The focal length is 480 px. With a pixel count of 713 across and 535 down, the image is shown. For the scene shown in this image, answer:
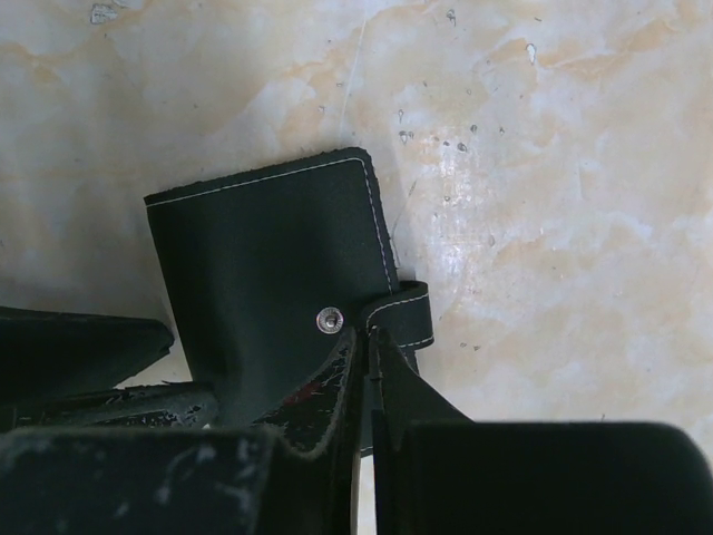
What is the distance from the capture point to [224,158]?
0.542ft

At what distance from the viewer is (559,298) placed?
0.602 ft

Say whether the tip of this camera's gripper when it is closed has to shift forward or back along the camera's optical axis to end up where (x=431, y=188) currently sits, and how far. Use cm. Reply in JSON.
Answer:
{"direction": "forward", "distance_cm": 2.3}

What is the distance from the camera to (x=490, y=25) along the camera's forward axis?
6.30 inches

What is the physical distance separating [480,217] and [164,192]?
4.27 inches

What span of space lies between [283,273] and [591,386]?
0.439 ft

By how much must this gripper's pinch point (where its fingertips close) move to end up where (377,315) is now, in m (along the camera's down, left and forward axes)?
(-0.005, -0.003, 0.011)

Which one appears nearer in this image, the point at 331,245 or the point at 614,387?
the point at 331,245

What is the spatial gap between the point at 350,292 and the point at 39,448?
12.8cm

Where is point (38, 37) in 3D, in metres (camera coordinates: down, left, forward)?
(-0.071, 0.099, 0.154)

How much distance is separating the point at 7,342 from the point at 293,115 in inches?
4.25

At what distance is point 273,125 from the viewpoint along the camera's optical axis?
6.45 inches

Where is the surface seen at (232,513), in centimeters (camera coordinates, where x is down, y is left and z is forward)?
(1.5, 0.8, 3.0)

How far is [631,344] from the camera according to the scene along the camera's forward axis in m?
0.190

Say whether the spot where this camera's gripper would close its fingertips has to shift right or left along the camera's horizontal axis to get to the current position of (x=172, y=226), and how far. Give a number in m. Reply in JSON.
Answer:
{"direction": "left", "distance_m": 0.063}

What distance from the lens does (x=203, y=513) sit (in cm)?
3.0

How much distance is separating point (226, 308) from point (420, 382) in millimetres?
85

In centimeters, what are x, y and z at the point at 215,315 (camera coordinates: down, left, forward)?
(1.6, 4.6, 16.2)

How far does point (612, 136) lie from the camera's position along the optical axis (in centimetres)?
17.1

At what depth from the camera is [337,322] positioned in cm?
16.2

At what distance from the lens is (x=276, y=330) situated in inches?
6.40

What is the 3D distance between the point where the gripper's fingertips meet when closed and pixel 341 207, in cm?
4.2

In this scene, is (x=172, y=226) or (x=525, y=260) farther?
(x=525, y=260)

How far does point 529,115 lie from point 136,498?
0.558 ft
